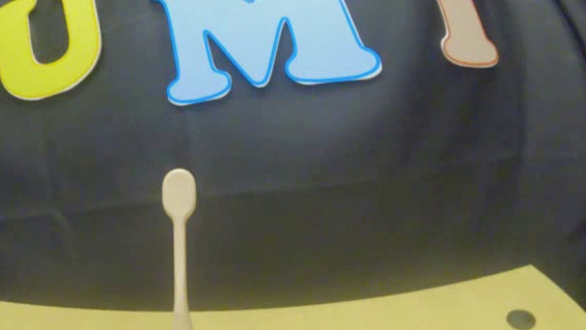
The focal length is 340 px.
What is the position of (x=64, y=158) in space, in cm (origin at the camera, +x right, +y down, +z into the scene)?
(-44.3, -3.0, 55.1)

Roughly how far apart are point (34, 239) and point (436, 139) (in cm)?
85.7

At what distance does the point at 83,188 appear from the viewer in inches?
22.06

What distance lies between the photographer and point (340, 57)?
52.2 centimetres

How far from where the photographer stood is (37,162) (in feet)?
1.805

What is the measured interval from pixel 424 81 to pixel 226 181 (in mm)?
397

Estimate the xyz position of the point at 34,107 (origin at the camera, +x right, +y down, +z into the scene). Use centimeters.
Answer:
(-51.3, -16.3, 53.6)

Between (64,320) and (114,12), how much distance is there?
2.150 ft

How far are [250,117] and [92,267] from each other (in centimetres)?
48.2

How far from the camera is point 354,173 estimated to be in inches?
21.73

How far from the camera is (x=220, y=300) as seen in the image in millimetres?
589

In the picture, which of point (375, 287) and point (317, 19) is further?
point (375, 287)

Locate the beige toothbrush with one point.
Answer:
[178, 271]

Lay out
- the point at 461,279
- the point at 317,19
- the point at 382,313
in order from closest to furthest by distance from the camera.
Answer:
the point at 382,313
the point at 317,19
the point at 461,279

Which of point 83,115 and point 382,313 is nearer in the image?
point 382,313

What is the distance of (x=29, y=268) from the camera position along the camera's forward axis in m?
0.581

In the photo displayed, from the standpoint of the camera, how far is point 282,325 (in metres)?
0.436

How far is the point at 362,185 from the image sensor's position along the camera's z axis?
55.4 centimetres
